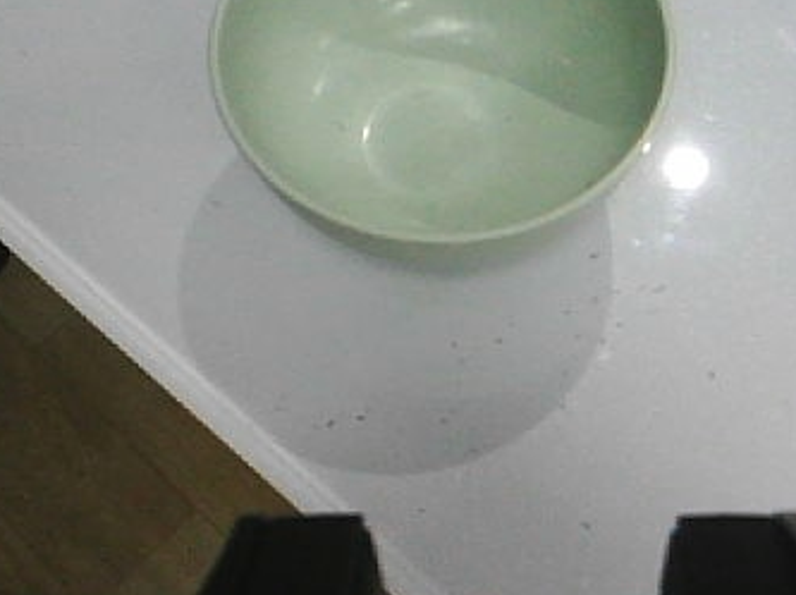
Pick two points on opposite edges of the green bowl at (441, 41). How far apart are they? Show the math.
True size ~ 12.9 cm
Opposite edges: (211, 57), (668, 57)
Apparent size = 668 - 211 = 457 px
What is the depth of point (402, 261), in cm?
34.0
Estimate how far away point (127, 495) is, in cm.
112.2
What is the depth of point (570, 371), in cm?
36.1
